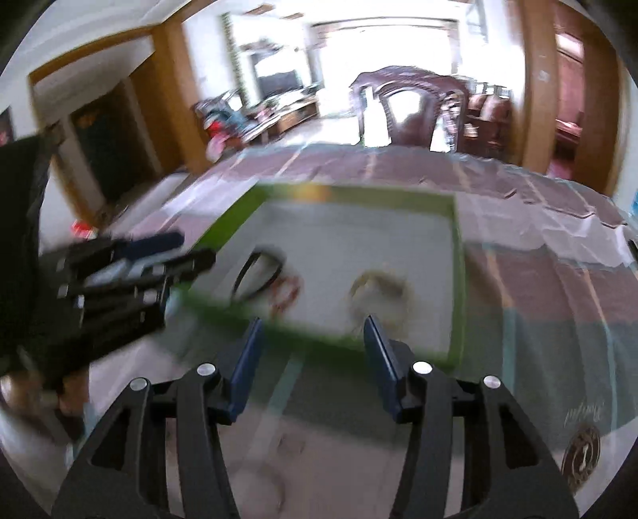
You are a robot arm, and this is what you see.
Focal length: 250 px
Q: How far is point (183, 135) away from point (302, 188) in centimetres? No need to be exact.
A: approx. 335 cm
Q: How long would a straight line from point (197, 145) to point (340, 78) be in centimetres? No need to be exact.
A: approx. 359 cm
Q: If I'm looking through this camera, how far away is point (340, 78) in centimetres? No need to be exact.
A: approx. 431 cm
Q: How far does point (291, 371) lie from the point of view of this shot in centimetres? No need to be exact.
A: approx. 21 cm
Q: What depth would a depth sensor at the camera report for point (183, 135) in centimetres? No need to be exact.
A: approx. 267 cm
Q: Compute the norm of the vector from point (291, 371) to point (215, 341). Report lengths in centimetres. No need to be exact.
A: approx. 10 cm
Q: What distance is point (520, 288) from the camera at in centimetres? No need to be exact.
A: approx. 22 cm
